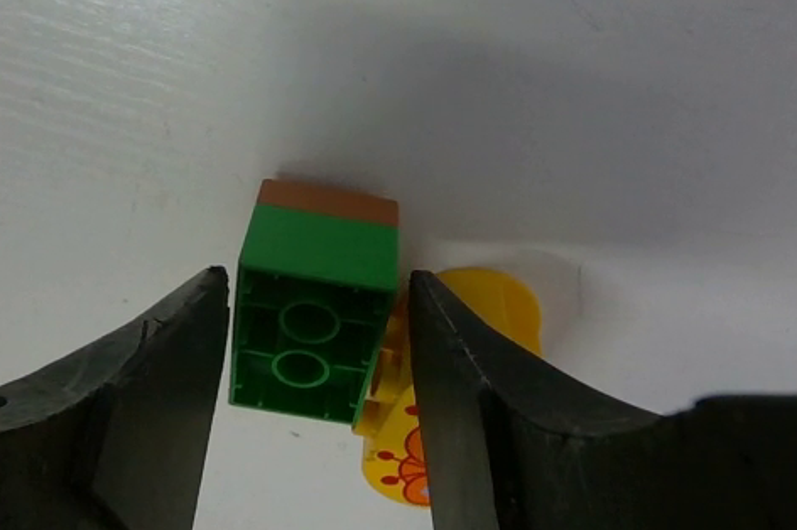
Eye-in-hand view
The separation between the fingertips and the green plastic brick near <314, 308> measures 0.7cm.
